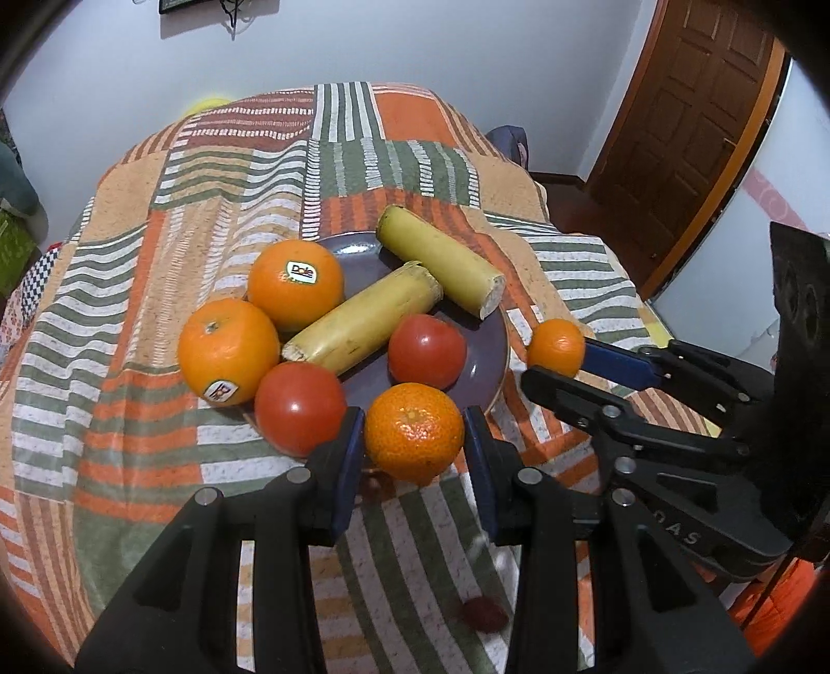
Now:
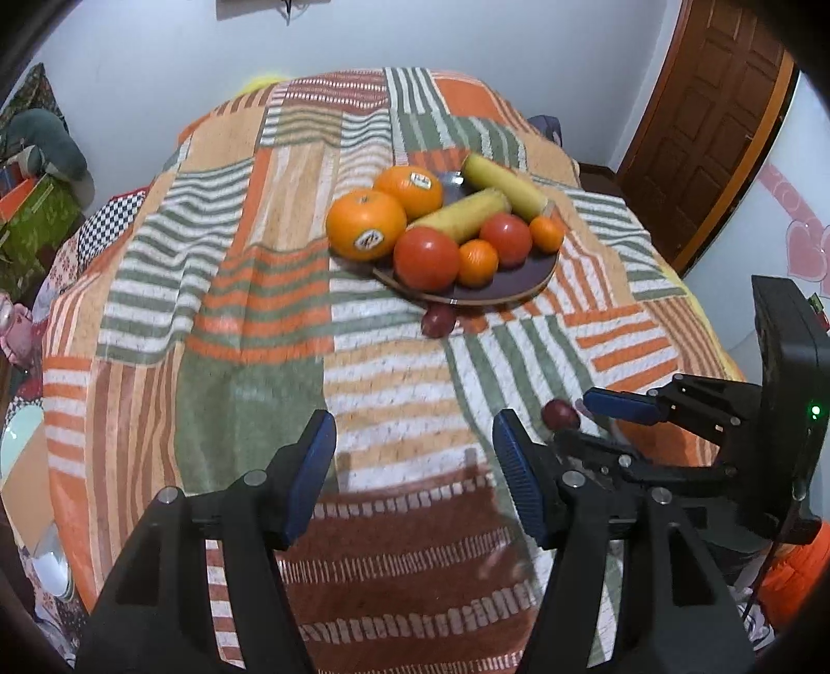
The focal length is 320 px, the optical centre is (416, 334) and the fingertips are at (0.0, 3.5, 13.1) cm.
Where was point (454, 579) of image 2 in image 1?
out of view
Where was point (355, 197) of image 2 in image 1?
[204, 321]
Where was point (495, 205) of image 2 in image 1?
[417, 291]
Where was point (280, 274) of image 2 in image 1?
[155, 403]
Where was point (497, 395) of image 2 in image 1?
[401, 592]
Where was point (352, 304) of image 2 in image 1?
[223, 464]
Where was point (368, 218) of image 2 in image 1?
[217, 356]
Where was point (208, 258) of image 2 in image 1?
[90, 377]
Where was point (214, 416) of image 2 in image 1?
[111, 585]
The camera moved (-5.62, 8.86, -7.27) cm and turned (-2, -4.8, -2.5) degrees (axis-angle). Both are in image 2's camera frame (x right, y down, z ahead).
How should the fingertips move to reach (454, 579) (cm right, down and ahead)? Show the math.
Same point in image 1: out of view, so can't triangulate
Depth by eye ≈ 12.5 cm
Right of the camera ≈ 1.9 cm
Down from the camera ≈ 12.4 cm
Offset = (right, down, depth) - fingertips = (1.9, 12.4, 12.5) - (0.0, 3.5, 13.1) = (1.9, 8.9, -0.6) cm
If I closed now, would that point be between the fingertips? no
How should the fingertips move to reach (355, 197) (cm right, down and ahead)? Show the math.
Same point in image 1: (204, 321)
Lens distortion: too large to triangulate
Depth by eye ≈ 22.5 cm
Right of the camera ≈ -4.7 cm
Down from the camera ≈ -10.4 cm
Offset = (right, down, depth) - fingertips = (-4.7, -10.4, 22.5) - (0.0, 3.5, 13.1) = (-4.7, -13.9, 9.4) cm
If I closed now, would that point be between the fingertips? no
